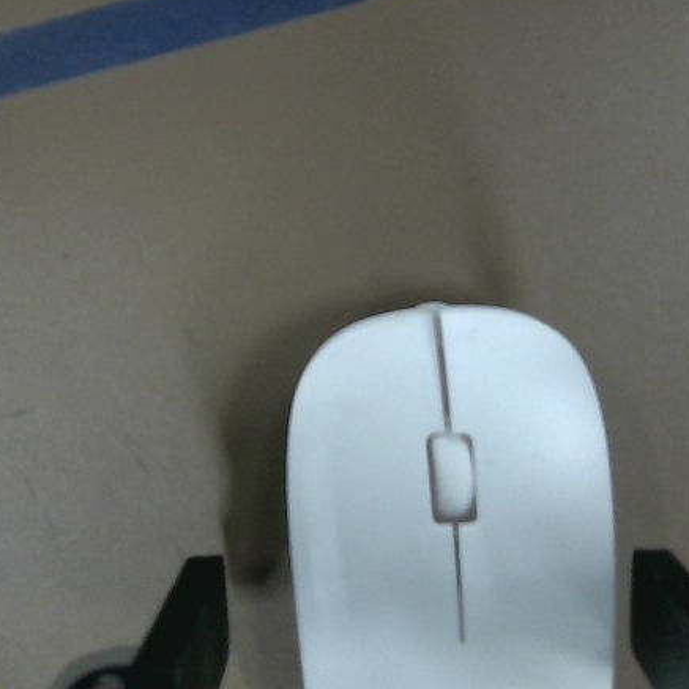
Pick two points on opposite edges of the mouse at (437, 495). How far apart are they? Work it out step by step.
True size ≈ 5.7 cm
Opposite edges: (287, 495), (610, 495)
Size in the image = 610 - 287 = 323 px
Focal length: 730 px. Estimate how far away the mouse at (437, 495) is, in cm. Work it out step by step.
Depth = focal length × true size / size in the image = 730 × 5.7 / 323 = 12.9 cm
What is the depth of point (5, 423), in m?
0.142
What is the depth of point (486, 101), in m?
0.133
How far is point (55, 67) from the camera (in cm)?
12.8
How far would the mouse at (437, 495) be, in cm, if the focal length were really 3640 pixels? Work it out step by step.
Depth = focal length × true size / size in the image = 3640 × 5.7 / 323 = 64.2 cm
